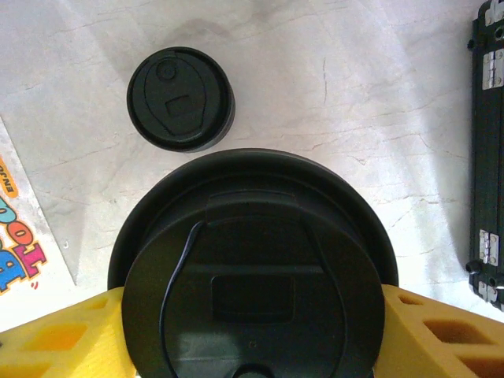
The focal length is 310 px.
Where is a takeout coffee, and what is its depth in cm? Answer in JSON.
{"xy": [252, 291], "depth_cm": 7.8}
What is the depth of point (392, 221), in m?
0.338
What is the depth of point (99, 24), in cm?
30.3
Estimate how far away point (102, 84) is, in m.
0.312
